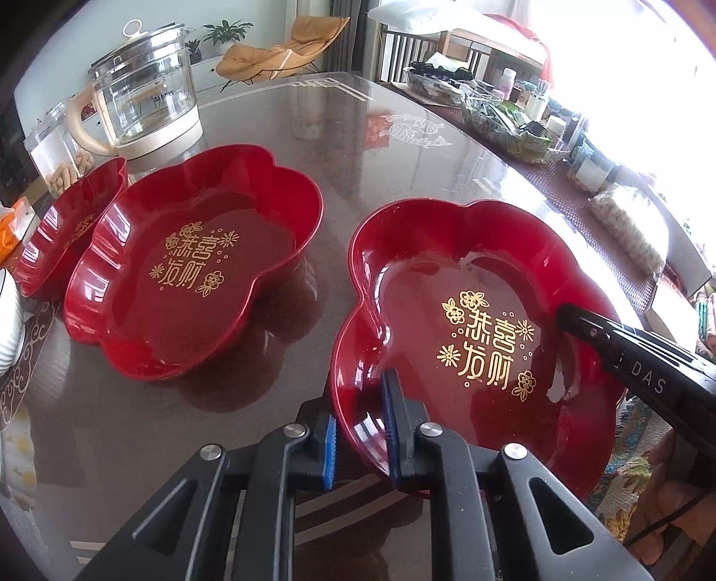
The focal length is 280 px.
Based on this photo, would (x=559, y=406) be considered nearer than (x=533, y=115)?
Yes

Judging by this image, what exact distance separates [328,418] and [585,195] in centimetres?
63.4

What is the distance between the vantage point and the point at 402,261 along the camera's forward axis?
15.9 centimetres

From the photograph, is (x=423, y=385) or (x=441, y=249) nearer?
(x=423, y=385)

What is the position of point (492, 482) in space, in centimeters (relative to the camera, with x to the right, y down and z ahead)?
(3.7, 5.0, 6.1)

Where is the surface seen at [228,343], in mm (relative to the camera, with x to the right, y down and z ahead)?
(-57, 15, 107)

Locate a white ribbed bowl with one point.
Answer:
(9, 331)

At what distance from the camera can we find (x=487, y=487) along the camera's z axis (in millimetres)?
61

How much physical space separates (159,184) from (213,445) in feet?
0.666

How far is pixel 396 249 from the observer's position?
0.154 m

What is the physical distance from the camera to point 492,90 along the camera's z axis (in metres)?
0.552

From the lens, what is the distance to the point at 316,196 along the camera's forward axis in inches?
5.49

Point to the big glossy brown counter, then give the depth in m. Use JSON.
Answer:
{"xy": [367, 134], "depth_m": 0.263}

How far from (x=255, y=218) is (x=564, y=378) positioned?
22.7 centimetres

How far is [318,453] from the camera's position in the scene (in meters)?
0.070

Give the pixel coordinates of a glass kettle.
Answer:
(143, 103)

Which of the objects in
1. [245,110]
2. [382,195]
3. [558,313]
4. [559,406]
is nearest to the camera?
[559,406]

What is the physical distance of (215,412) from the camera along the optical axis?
11.8 cm

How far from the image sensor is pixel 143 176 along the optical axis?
218mm

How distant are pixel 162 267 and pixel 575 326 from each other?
0.882 feet
